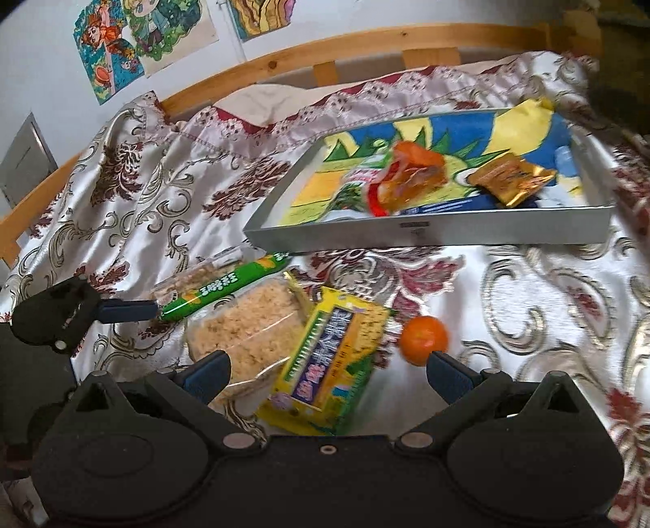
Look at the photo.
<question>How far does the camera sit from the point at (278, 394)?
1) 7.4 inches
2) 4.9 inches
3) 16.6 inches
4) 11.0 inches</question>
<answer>1</answer>
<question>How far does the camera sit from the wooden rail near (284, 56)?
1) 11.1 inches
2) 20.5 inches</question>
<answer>2</answer>
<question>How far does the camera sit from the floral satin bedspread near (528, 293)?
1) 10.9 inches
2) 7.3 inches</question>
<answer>2</answer>
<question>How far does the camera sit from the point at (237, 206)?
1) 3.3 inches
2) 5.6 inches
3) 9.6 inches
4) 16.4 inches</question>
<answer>4</answer>
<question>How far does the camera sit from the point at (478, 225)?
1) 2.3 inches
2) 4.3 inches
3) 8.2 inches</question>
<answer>3</answer>
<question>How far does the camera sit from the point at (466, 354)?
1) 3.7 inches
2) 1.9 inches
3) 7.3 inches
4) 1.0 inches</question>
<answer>3</answer>
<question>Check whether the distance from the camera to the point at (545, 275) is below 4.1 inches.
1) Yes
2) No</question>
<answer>2</answer>
